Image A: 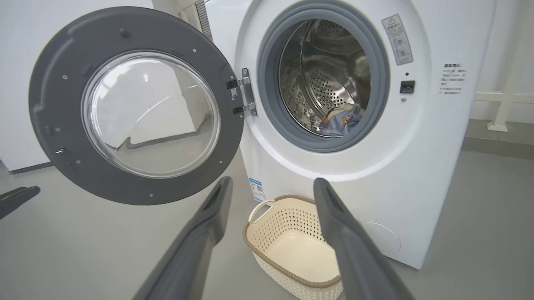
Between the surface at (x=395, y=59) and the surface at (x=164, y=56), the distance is 17.0 inches.
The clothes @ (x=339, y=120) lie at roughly 22.5 inches from the camera.
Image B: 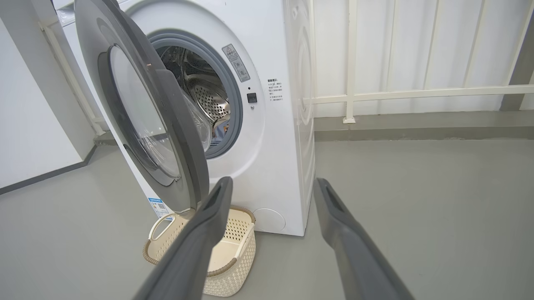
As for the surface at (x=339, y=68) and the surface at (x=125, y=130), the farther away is the surface at (x=339, y=68).
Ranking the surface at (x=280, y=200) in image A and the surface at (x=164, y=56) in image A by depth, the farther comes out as the surface at (x=280, y=200) in image A.
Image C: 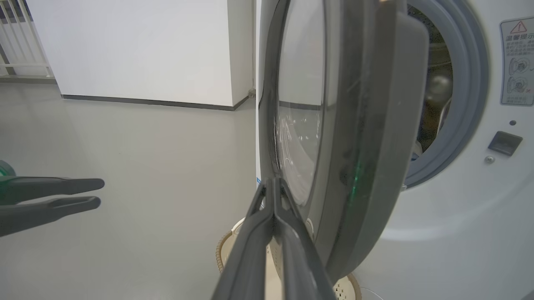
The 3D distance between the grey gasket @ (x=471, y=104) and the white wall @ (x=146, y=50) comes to 70.1 inches.
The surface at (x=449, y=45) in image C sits 7.6 inches from the camera.
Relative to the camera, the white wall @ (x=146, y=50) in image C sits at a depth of 57.0 inches.
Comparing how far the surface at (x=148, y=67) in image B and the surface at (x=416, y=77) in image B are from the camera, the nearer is the surface at (x=148, y=67) in image B.
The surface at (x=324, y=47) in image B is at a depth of 41.7 inches.
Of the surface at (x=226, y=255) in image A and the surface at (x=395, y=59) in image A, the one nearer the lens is the surface at (x=395, y=59) in image A.
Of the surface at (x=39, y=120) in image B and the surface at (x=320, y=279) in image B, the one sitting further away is the surface at (x=39, y=120) in image B.
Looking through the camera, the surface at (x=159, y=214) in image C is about 25.1 inches away.
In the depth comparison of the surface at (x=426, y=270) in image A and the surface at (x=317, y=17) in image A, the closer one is the surface at (x=317, y=17) in image A.
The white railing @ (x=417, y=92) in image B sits 40.8 inches from the camera.
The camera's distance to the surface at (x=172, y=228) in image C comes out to 23.5 inches.
